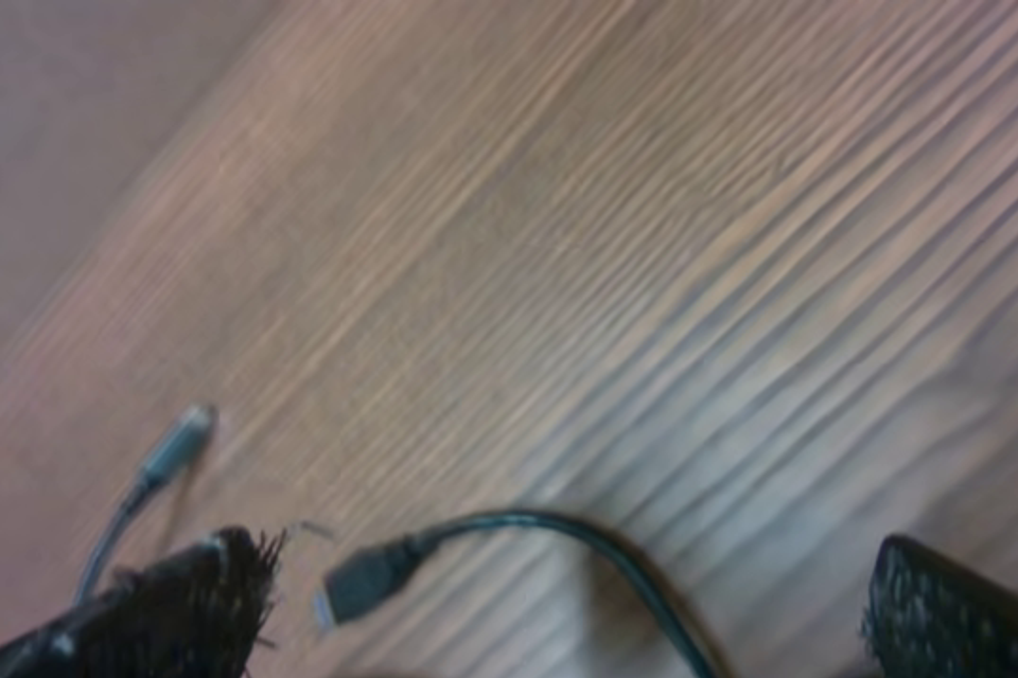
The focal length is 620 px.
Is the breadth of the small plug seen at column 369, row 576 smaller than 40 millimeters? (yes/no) yes
